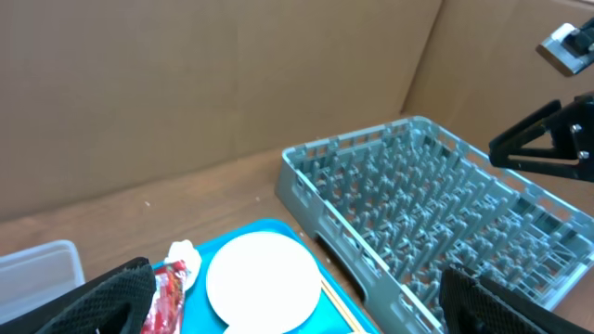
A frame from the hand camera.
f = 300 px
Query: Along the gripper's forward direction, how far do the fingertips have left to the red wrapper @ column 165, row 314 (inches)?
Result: Estimated 8.8 in.
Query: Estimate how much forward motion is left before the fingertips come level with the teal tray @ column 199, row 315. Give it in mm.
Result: 241 mm from the fingertips.
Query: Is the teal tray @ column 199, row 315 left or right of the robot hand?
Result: The answer is left.
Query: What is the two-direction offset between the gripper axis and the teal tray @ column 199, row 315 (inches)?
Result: Go 6.0 in to the left and 13.1 in down.
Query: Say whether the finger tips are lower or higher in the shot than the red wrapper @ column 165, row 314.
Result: In the shot, the finger tips appear higher than the red wrapper @ column 165, row 314.
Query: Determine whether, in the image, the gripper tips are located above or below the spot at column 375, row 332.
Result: In the image, the gripper tips are above the spot at column 375, row 332.
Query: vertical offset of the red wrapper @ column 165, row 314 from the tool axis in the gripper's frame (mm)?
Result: Go 307 mm down.
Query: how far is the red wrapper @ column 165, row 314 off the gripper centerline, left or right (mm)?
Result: Something like 190 mm to the left.
